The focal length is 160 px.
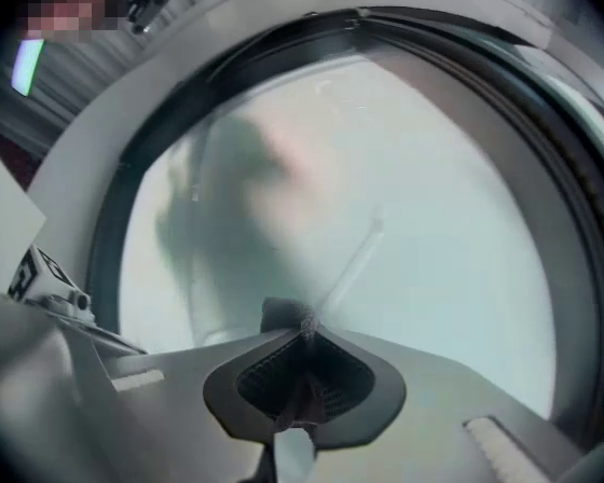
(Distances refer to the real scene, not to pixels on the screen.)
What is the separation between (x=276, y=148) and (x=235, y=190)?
0.081 metres

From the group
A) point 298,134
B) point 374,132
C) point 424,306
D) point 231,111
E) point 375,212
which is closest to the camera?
point 424,306

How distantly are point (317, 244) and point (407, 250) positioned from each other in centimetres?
7.7

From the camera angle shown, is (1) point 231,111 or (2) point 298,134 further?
(1) point 231,111

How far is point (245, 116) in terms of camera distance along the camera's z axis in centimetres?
28.3

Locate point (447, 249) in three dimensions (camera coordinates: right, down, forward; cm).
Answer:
(11.8, 0.5, 10.5)

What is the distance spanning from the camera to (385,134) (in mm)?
160

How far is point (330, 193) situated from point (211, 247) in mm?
158

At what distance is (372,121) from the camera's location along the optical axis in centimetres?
17.3

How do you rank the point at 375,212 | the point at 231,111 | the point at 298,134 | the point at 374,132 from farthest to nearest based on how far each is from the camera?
the point at 231,111 > the point at 298,134 > the point at 374,132 > the point at 375,212

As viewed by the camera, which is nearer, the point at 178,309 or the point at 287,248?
the point at 287,248

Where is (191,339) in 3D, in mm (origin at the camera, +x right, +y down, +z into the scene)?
(-143, 122, 167)

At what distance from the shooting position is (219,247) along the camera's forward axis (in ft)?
0.623

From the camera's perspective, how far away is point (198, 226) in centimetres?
21.8

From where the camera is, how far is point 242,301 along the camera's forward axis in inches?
6.14

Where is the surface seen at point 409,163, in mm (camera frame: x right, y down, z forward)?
(109, -82, 140)

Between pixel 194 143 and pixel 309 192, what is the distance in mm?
368

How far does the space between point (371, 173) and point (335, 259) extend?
0.096 m

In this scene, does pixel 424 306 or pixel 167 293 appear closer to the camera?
pixel 424 306

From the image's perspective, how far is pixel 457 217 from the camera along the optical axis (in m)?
0.108

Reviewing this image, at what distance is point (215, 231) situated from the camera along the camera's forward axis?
202 millimetres

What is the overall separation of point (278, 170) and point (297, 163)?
2.5cm

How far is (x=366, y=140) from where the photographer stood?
6.53 inches
